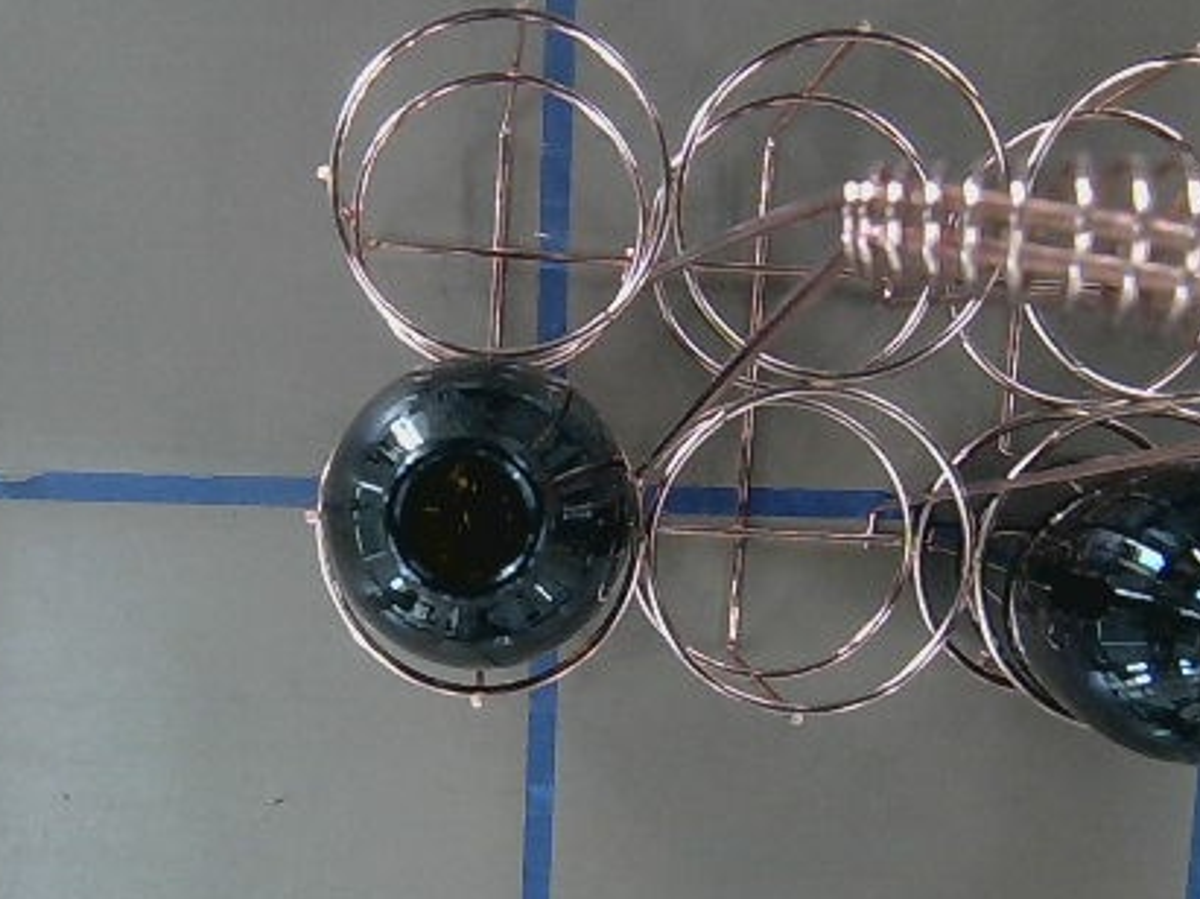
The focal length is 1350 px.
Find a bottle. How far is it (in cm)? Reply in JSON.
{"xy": [480, 503], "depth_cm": 21.1}
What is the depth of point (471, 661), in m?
0.312
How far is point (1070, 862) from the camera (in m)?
0.482
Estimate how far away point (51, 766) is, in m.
0.476
